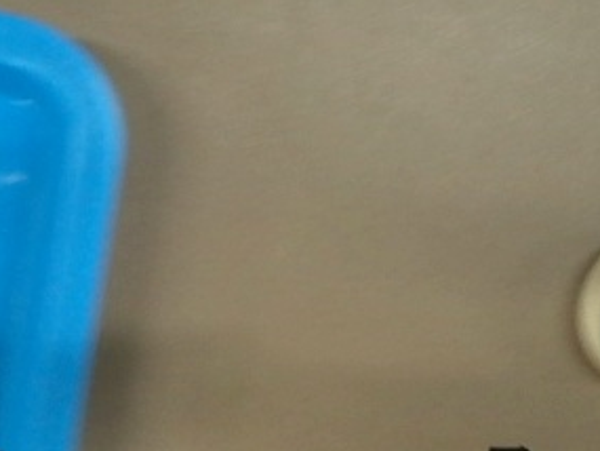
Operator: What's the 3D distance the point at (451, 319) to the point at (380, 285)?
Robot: 1.2 inches.
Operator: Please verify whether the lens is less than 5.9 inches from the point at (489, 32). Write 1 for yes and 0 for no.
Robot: 0
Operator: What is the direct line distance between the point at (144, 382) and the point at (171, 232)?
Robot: 2.1 inches.
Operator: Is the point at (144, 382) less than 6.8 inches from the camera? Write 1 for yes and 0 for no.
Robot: 0
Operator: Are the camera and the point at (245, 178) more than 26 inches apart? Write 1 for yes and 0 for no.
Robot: 0
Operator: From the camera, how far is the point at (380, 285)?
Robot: 11.8 inches.
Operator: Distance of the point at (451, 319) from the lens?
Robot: 12.1 inches.
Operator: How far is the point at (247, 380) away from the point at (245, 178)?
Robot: 2.8 inches.
